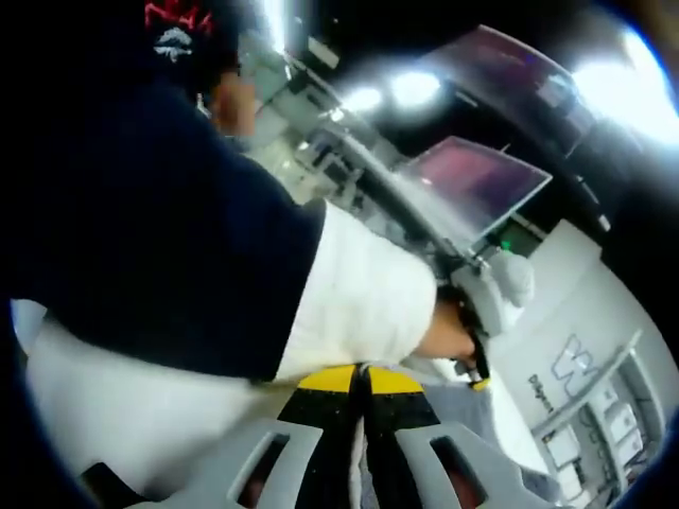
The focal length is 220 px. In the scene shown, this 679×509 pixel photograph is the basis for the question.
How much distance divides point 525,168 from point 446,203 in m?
0.19

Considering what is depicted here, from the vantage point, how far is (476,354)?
8.26 inches

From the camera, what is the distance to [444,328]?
0.688 feet

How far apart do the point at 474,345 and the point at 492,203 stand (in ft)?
0.82

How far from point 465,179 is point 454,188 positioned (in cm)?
3.2

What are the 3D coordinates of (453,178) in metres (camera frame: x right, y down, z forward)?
(0.217, -0.180, 0.427)

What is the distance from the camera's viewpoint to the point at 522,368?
1.74 meters

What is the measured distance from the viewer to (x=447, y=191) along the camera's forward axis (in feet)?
1.37

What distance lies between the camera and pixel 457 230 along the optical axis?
0.34m

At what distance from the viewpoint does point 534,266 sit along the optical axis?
210.4 centimetres

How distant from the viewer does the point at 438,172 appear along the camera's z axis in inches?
18.63

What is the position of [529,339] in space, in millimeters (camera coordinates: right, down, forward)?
(1993, 886, 1822)

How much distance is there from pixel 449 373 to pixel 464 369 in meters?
0.10

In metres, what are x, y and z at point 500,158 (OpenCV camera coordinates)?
(0.316, -0.221, 0.367)

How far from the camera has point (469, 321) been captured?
223mm

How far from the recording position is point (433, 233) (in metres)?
0.29

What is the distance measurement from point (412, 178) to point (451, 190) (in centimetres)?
14.1
